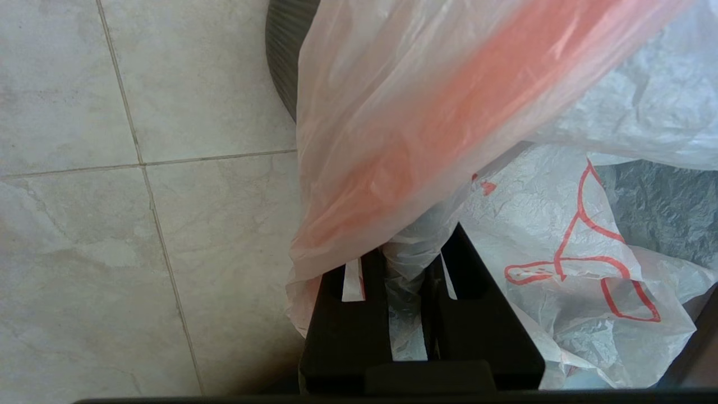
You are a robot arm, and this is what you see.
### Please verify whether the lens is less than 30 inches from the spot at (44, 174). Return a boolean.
True

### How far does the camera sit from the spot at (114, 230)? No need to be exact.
14 inches.

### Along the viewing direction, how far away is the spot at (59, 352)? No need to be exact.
15 inches.

